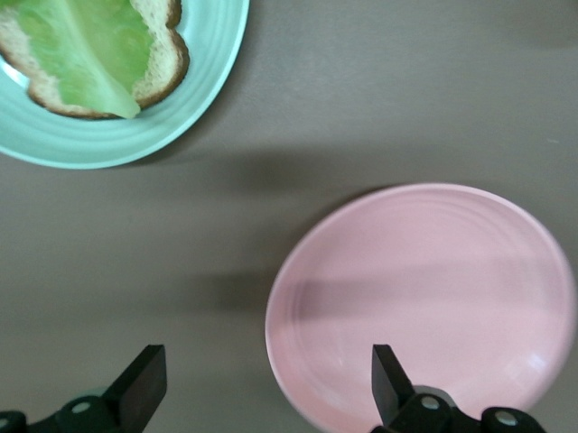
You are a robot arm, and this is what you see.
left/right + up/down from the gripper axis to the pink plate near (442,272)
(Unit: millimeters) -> Right by 112 millimeters, up by 21 millimeters.
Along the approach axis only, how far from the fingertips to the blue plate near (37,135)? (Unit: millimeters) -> Approximately 48 millimeters.
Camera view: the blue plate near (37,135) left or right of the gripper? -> Left.
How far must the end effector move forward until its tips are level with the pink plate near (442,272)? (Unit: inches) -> Approximately 2.9 inches.
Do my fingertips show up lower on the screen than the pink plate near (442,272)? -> Yes.
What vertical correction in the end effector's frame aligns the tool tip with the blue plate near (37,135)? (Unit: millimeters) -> Up by 108 millimeters.
